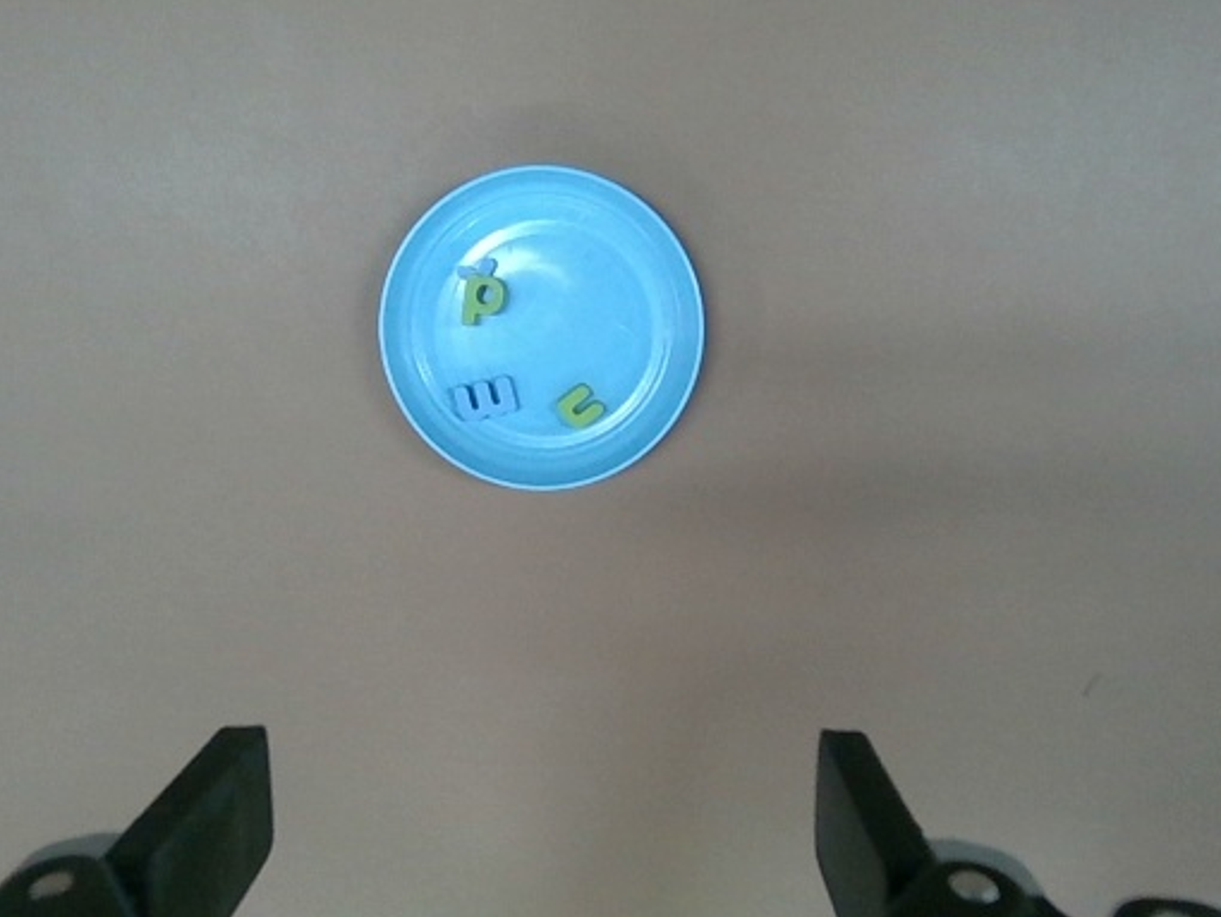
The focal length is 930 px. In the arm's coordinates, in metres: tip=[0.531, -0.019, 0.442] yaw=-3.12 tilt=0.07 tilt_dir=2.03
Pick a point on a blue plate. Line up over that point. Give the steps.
Blue plate: pixel (542, 319)
Spot straight below the gripper: (564, 422)
Gap right in the picture ≈ -0.013 m
Gap up in the picture ≈ 0.066 m
Picture right, in the arm's axes = (cos(yaw), sin(yaw)) = (cos(-3.12), sin(-3.12)) = (-1.000, -0.022)
Picture up, in the arm's axes = (-sin(yaw), cos(yaw)) = (0.022, -1.000)
Move = gap right × picture right + gap up × picture up = -0.013 × (-1.000, -0.022) + 0.066 × (0.022, -1.000) = (0.014, -0.066) m
Goal = tip + move = (0.531, -0.019) + (0.014, -0.066) = (0.545, -0.085) m
Distance to move = √(0.014² + (-0.066)²) = 0.067 m
Lined up before the move (within 0.02 m)? 0.067 ≥ 0.02, so no
